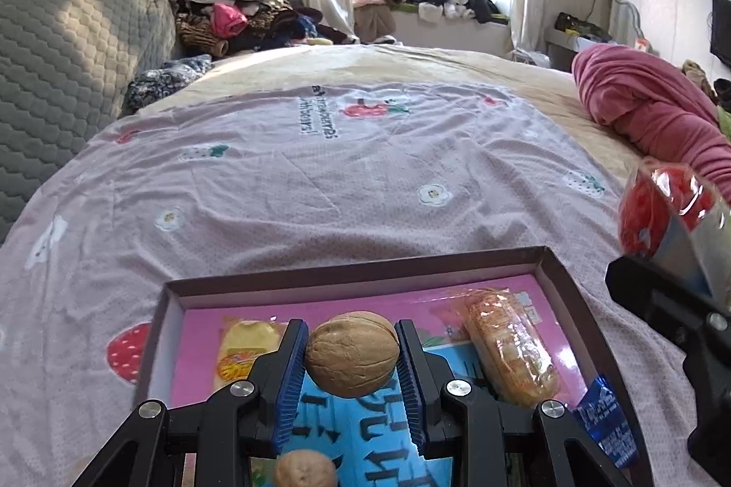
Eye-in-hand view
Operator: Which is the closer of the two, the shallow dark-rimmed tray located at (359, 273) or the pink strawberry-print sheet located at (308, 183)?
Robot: shallow dark-rimmed tray
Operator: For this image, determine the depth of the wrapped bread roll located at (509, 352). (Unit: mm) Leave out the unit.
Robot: 166
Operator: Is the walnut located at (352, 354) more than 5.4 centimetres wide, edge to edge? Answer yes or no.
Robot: no
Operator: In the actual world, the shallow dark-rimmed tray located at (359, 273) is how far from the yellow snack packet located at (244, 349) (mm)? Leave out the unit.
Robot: 94
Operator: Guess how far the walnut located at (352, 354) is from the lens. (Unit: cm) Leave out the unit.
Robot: 9.5
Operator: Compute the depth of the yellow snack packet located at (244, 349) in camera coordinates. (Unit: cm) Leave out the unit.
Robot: 17.1
